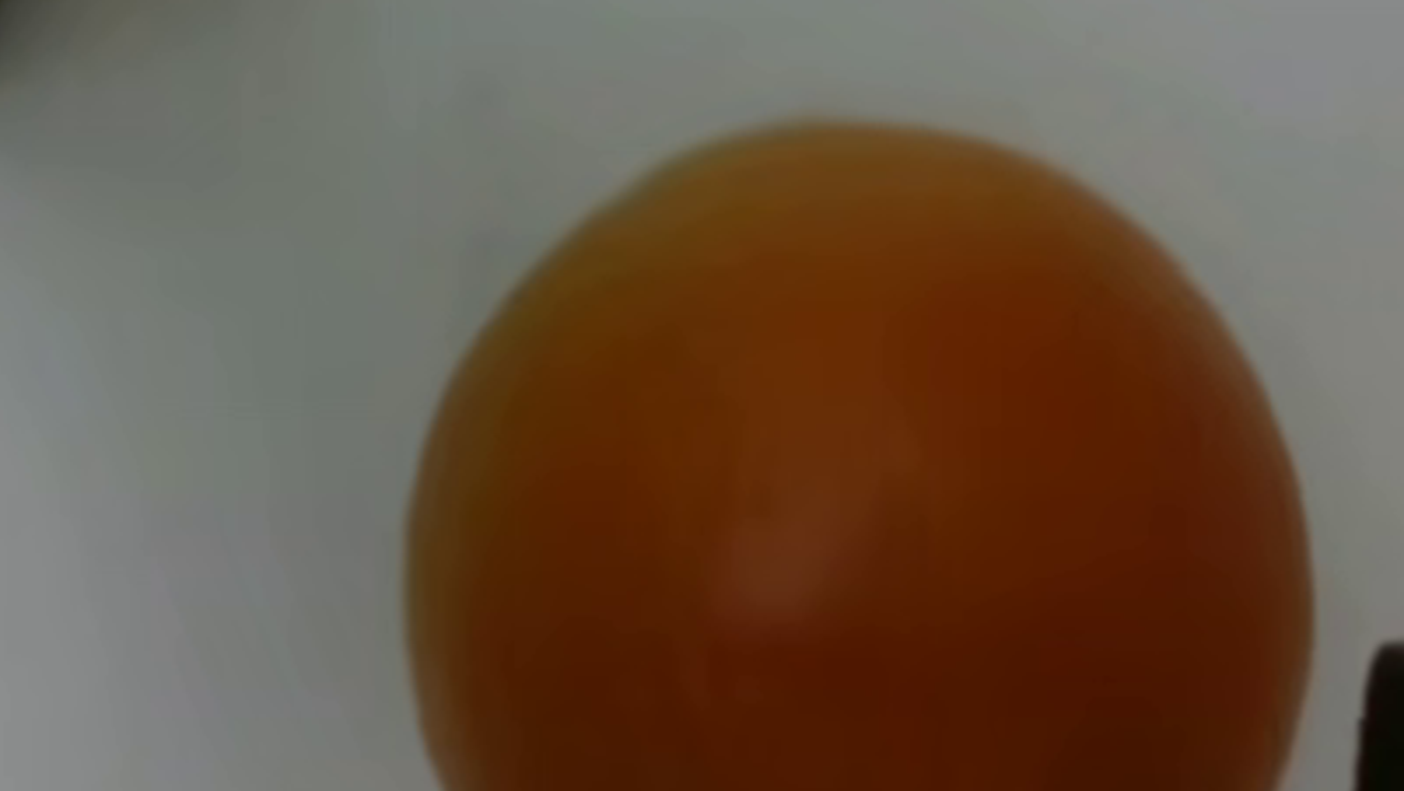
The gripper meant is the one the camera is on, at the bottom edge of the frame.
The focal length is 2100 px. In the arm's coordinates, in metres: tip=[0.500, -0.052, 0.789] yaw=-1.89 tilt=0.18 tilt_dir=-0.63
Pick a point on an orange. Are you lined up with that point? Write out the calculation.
Orange: pixel (866, 600)
Spot straight below the gripper: (609, 433)
Gap right in the image ≈ 0.015 m
Gap up in the image ≈ 0.001 m
Image right, in the arm's axes = (cos(yaw), sin(yaw)) = (cos(-1.89), sin(-1.89)) = (-0.314, -0.949)
Image up, in the arm's axes = (-sin(yaw), cos(yaw)) = (0.949, -0.314)
Move = gap right × image right + gap up × image up = 0.015 × (-0.314, -0.949) + 0.001 × (0.949, -0.314) = (-0.004, -0.015) m
Goal = tip + move = (0.500, -0.052) + (-0.004, -0.015) = (0.496, -0.067) m
Length of the move = √((-0.004)² + (-0.015)²) = 0.016 m
Lined up (within 0.02 m)? 0.016 < 0.02, so yes
